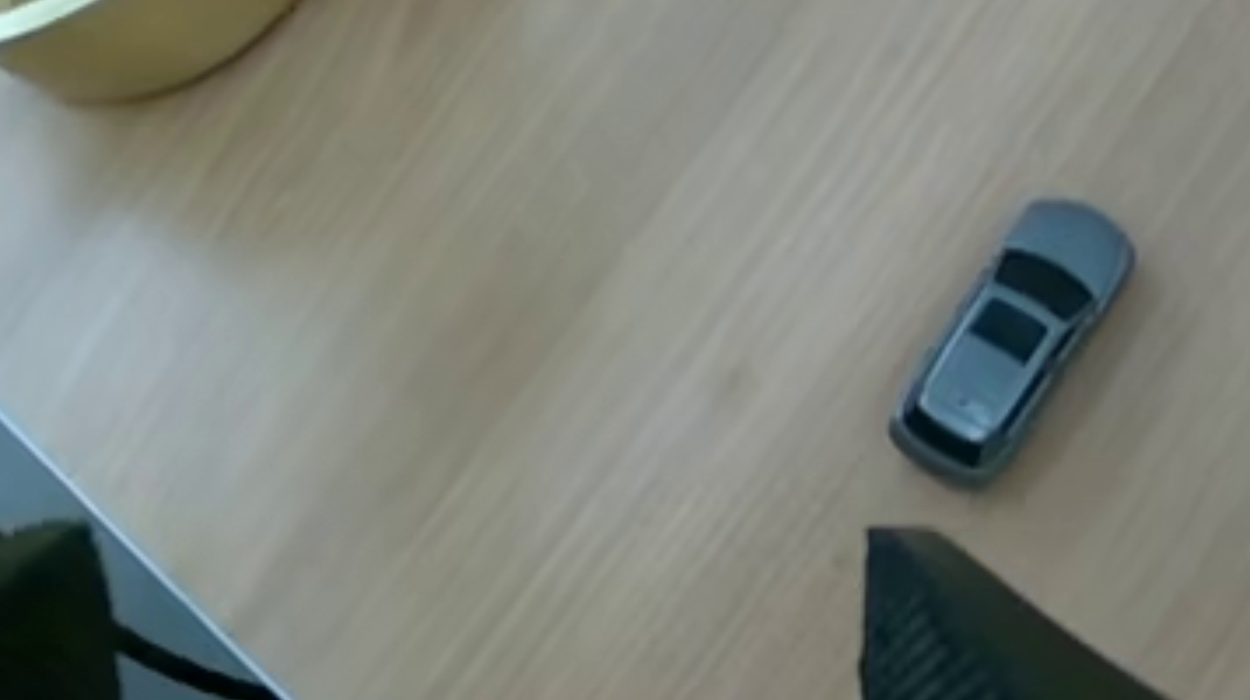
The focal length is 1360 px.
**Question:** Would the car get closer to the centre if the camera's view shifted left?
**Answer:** no

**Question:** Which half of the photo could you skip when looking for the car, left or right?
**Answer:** left

